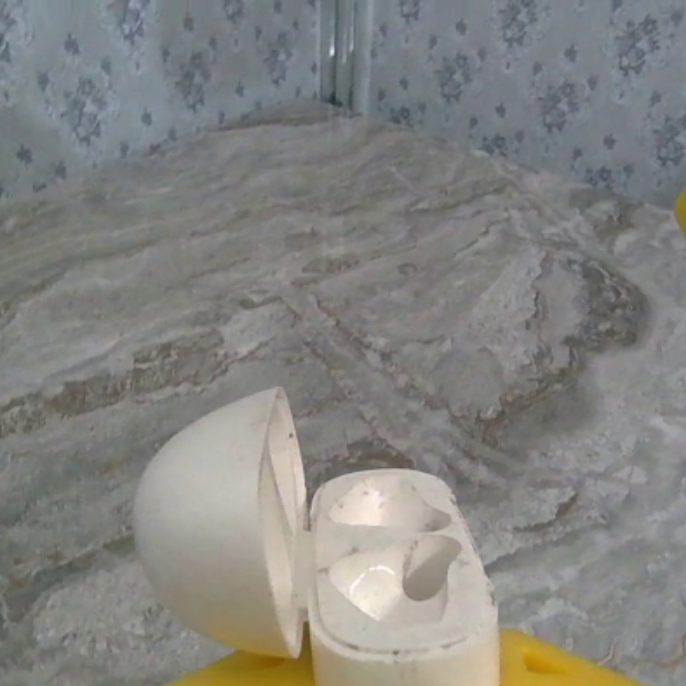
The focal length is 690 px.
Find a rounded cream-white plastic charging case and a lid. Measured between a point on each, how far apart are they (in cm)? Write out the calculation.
Rounded cream-white plastic charging case: at (380, 570), depth ≈ 7.5 cm
Lid: at (221, 491), depth ≈ 6.7 cm
Gap across the image ≈ 1.8 cm
Depth gap = 7.5 − 6.7 = 0.8 cm
Total distance = √(gap across the image² + depth gap²) = √(1.8² + 0.8²) = 2.0 cm
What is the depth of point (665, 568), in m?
0.292
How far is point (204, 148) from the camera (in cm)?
58.3
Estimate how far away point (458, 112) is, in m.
0.697
